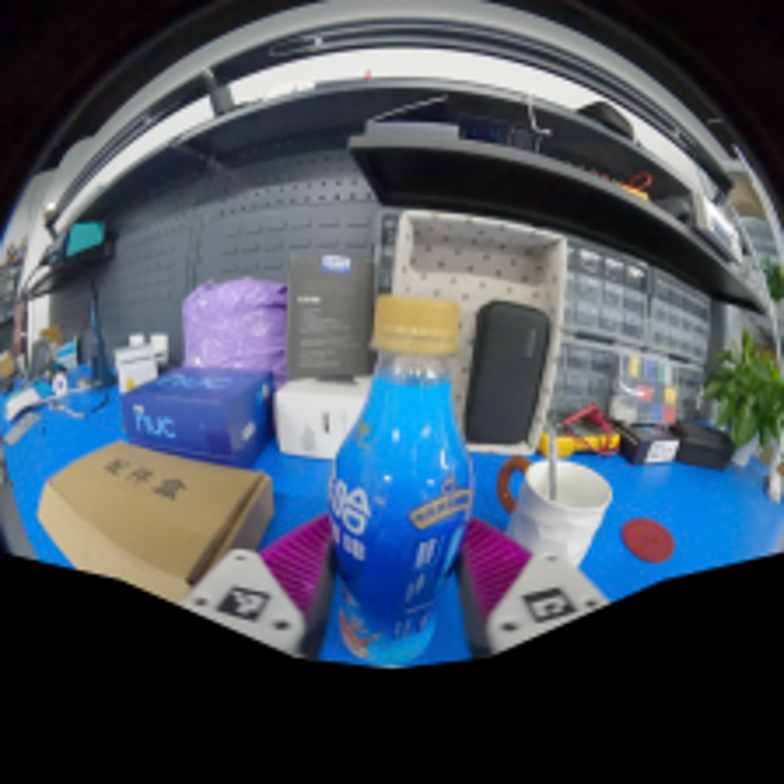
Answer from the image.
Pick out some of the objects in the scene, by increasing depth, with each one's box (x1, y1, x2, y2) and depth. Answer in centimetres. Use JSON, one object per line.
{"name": "white mug", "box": [497, 458, 612, 567], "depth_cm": 18.3}
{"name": "dark blue box", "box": [122, 368, 273, 469], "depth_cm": 30.3}
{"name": "white box", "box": [273, 378, 371, 458], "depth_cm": 40.3}
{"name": "black power bank", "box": [466, 301, 550, 444], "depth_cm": 40.7}
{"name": "dark gray box", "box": [287, 252, 374, 382], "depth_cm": 44.8}
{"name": "beige plastic bin", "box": [392, 210, 567, 455], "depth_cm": 45.5}
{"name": "purple plastic bag", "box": [182, 276, 287, 388], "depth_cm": 45.6}

